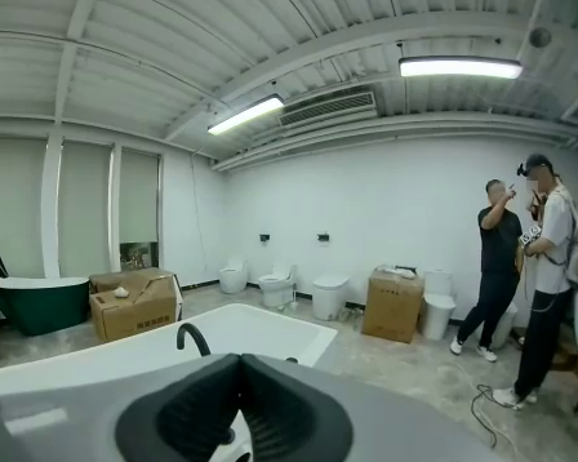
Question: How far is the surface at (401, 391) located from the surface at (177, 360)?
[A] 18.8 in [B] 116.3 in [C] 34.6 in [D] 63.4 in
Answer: [D]

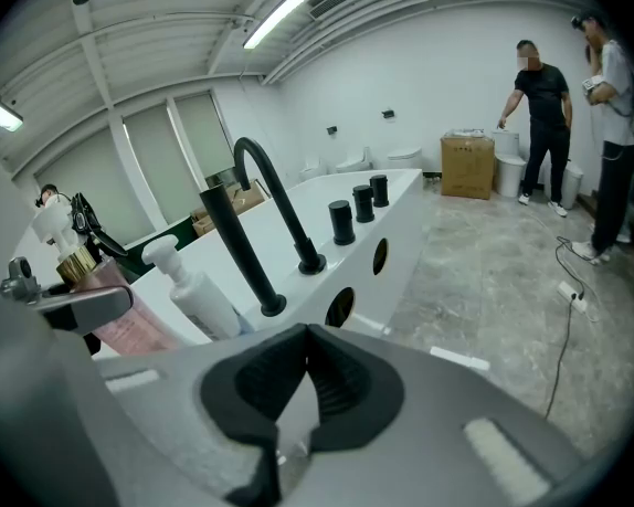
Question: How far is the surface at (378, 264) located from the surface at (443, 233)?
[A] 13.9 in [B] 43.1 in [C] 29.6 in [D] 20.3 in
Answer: [B]

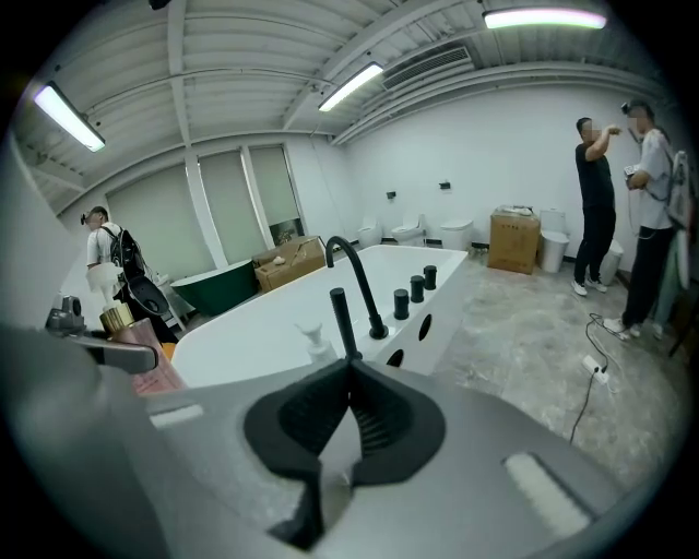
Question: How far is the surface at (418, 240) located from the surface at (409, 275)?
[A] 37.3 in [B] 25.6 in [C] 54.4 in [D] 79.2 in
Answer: [D]

